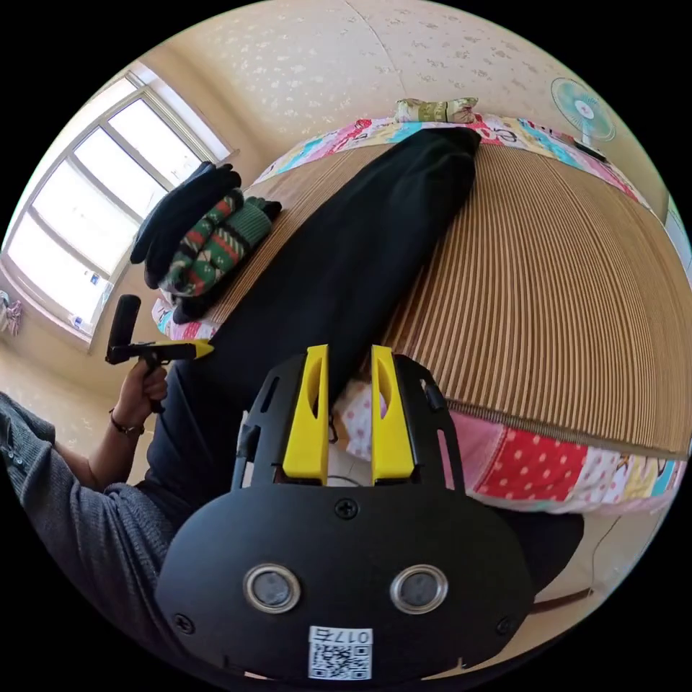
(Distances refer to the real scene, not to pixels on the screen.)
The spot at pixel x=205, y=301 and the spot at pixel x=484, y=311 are 533 millimetres apart.
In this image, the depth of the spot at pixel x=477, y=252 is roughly 222 millimetres.
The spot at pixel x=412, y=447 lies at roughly 65 millimetres from the camera.
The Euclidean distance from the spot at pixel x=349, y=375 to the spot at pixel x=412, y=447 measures 160 millimetres.
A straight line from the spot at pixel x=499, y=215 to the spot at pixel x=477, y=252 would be 119 millimetres long.
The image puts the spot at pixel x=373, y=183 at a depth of 373 millimetres.
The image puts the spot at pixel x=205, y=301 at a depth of 399 millimetres.
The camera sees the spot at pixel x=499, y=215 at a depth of 231 millimetres.
